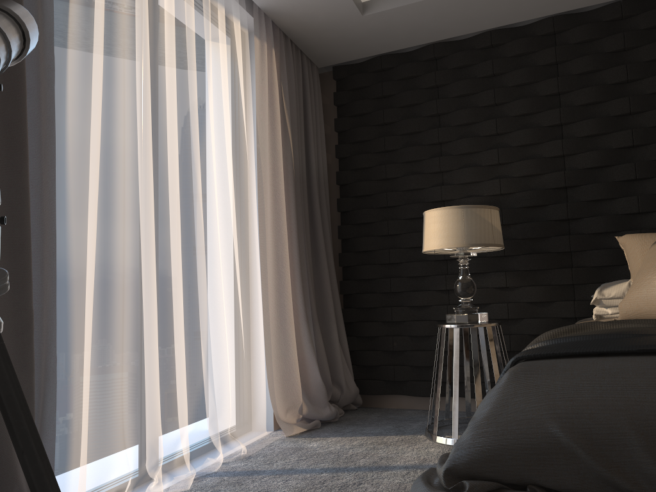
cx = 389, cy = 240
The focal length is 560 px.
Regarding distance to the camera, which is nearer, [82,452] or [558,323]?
[82,452]

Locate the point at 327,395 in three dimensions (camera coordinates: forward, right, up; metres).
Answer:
(3.43, -0.38, -0.94)

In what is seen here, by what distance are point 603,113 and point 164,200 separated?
2555 mm

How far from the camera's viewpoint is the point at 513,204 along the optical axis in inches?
142

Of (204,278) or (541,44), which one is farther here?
(541,44)

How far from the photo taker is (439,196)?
3.78 m

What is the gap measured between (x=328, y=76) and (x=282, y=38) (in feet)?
2.35

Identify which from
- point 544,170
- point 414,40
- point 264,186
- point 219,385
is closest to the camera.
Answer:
point 219,385

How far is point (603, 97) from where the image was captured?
3408mm

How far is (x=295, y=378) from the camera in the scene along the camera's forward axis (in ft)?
10.8

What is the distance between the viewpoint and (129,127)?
223 cm

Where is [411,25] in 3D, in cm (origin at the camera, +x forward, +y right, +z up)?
(363, 14, 139)

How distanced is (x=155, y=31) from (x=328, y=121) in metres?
1.95

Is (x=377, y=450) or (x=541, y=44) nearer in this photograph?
(x=377, y=450)

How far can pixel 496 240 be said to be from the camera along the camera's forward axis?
304cm

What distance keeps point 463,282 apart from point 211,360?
4.53 feet

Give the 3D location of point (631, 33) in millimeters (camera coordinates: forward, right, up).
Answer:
(3370, 1448, 1236)

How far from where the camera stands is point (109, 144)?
212 centimetres

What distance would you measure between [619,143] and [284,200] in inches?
79.9

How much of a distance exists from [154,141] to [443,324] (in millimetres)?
1703

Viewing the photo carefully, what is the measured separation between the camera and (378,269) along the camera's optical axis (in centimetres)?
394

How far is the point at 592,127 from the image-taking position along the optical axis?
11.2ft

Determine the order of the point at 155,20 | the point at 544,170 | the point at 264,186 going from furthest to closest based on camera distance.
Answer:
the point at 544,170 > the point at 264,186 > the point at 155,20
